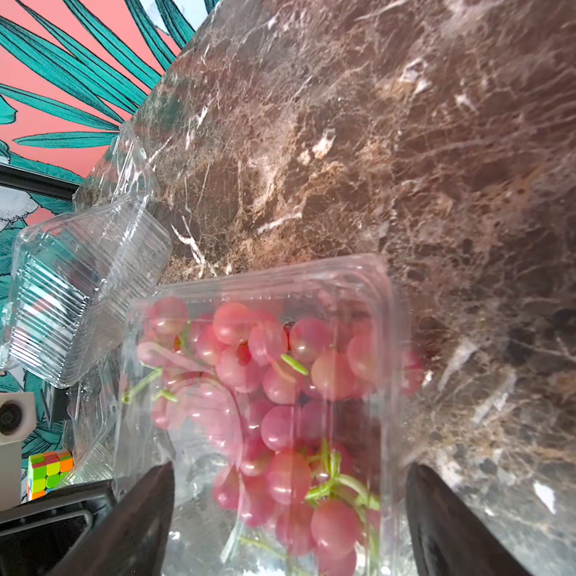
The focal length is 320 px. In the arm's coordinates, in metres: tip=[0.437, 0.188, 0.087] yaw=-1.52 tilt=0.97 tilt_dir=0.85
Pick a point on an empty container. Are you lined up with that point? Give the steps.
Empty container: pixel (78, 300)
Where the gripper would land if lowered straight down: (404, 437)
Offset right in the picture: about -0.210 m
Offset up in the picture: about 0.068 m
Picture right, in the arm's axes = (cos(yaw), sin(yaw)) = (cos(-1.52), sin(-1.52)) = (0.051, -0.999)
Picture up, in the arm's axes = (-sin(yaw), cos(yaw)) = (0.999, 0.051)
Move = offset right * picture right + offset up * picture up = -0.210 * (0.051, -0.999) + 0.068 * (0.999, 0.051) = (0.057, 0.213) m
Goal = tip + move = (0.437, 0.188) + (0.057, 0.213) = (0.494, 0.401) m
Distance to move = sqrt(0.057^2 + 0.213^2) = 0.220 m
Lined up (within 0.02 m)? 0.220 >= 0.02, so no
